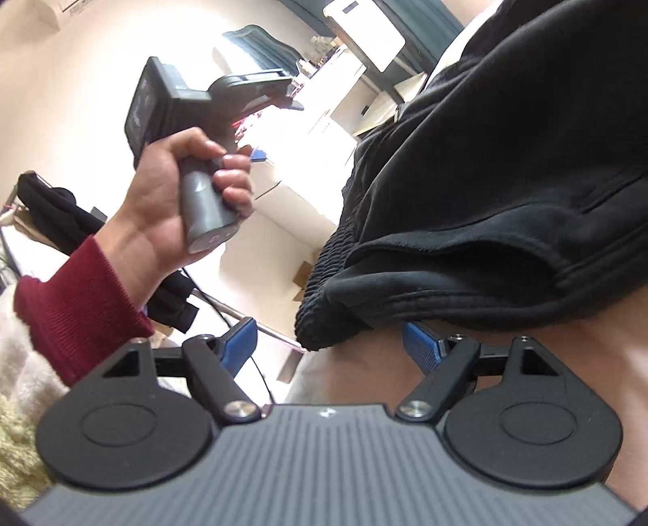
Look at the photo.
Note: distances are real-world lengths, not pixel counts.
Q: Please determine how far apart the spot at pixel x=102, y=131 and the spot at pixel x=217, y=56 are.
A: 28.1 inches
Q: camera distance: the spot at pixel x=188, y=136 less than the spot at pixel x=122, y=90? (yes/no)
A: Yes
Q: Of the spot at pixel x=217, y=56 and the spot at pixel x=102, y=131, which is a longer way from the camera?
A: The spot at pixel x=217, y=56
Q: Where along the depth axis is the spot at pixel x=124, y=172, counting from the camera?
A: 43.5 inches
